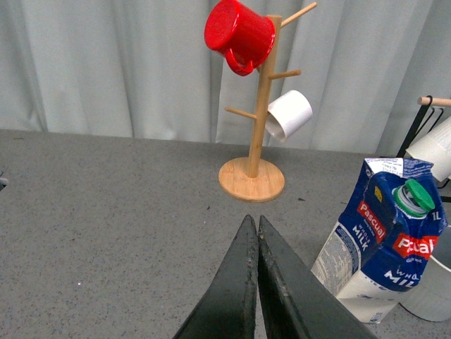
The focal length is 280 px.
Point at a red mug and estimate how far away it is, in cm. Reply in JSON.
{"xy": [242, 34], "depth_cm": 34.8}
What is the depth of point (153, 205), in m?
0.487
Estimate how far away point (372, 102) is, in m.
0.602
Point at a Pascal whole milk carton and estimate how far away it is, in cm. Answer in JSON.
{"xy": [373, 257], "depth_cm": 25.7}
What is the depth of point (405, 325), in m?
0.347
